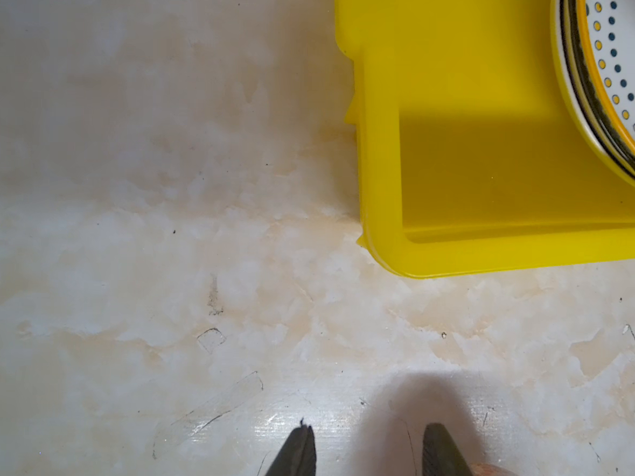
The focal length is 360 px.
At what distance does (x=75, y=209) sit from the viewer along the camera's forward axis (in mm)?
212

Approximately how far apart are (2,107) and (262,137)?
0.419ft

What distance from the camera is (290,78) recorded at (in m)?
0.217

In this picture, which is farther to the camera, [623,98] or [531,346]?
[531,346]

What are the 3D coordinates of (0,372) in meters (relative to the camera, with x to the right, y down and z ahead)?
(-0.162, 0.066, 0.212)

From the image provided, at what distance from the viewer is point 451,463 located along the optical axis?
7.3cm

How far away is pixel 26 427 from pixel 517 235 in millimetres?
261

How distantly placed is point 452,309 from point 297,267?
10.4 centimetres

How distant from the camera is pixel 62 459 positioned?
214 mm

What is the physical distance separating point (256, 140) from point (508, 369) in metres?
0.215

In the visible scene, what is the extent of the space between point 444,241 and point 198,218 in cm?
14.4

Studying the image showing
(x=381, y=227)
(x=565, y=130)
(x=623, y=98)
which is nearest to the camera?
(x=381, y=227)

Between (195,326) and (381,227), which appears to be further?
(195,326)

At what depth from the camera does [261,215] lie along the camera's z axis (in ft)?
0.716

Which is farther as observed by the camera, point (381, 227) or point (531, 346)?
point (531, 346)

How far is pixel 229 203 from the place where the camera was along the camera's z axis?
217mm

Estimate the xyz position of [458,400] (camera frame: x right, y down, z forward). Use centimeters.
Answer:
(9.5, 10.1, 23.0)

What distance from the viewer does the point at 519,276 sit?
0.757 ft

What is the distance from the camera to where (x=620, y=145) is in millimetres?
174

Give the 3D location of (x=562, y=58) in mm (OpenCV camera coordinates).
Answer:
(132, -90, 180)

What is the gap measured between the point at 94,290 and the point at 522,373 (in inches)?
10.55

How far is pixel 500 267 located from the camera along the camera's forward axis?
0.128 metres

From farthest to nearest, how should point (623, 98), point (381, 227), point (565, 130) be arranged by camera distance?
point (565, 130)
point (623, 98)
point (381, 227)
